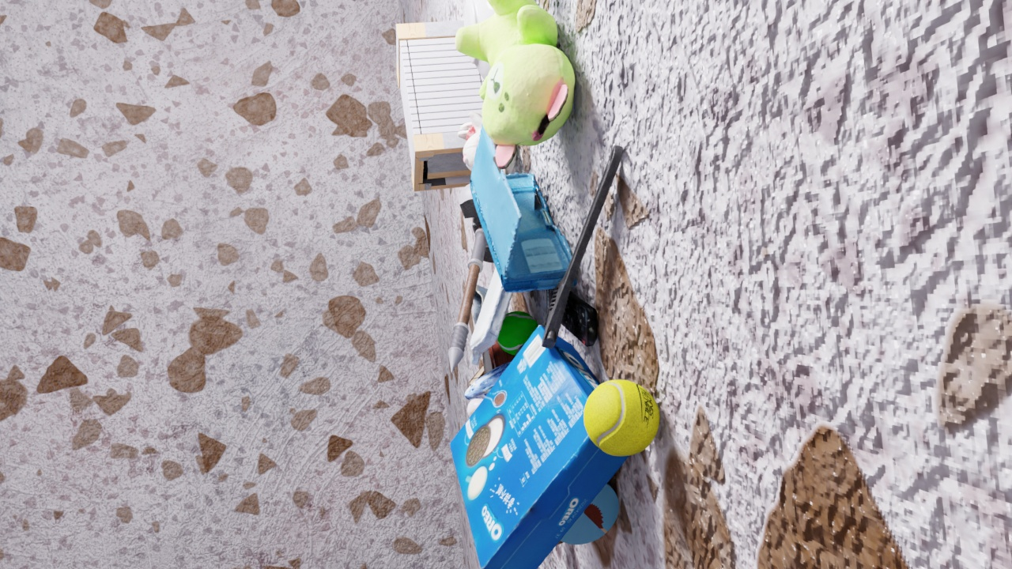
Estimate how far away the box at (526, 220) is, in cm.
88.3
